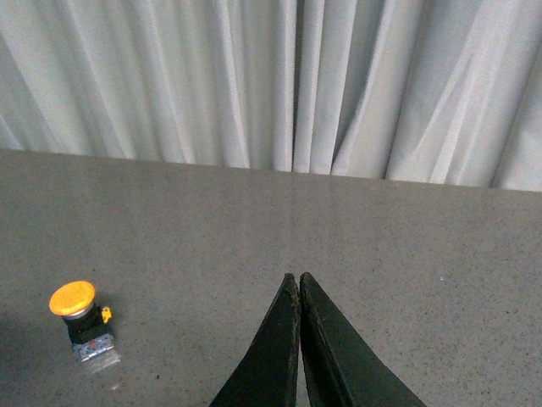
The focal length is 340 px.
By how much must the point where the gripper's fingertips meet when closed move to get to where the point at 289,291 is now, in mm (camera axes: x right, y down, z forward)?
(-3, -1, -13)

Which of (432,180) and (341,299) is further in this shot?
(432,180)

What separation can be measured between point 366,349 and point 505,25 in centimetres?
55.3

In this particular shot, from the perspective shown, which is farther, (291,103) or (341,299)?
(291,103)

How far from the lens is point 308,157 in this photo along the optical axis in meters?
0.623

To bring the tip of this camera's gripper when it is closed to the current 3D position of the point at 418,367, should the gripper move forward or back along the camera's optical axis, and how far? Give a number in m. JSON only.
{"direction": "forward", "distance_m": 0.209}

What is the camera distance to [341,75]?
51.0cm

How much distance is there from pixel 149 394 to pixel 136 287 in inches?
5.54

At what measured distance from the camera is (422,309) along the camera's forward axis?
0.368m

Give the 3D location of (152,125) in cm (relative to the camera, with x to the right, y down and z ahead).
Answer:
(-24.0, -16.7, 68.1)

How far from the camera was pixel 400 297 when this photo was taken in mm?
383

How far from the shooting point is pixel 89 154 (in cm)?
76.7

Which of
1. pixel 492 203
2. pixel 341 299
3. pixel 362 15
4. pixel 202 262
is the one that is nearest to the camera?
pixel 341 299

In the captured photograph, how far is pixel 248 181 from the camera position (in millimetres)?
634

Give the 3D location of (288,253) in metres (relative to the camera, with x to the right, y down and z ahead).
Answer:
(0.023, 0.062, 0.453)

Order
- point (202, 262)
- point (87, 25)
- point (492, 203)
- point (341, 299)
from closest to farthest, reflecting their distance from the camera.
point (341, 299) < point (202, 262) < point (492, 203) < point (87, 25)

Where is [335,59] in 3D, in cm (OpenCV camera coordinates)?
(9.6, -22.0, 50.1)

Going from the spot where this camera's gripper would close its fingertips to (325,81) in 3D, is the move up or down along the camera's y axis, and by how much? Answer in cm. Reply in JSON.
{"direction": "up", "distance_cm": 21.9}

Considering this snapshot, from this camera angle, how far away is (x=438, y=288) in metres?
0.392

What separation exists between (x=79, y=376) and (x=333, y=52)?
0.507m

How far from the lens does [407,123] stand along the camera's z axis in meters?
0.541

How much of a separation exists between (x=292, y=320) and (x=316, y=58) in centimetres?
50.3

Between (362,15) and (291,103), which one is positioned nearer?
(362,15)

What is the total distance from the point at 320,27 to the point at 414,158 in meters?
0.259

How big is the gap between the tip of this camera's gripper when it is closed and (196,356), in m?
0.268

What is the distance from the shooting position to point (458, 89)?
1.581 ft

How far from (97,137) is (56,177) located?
132 mm
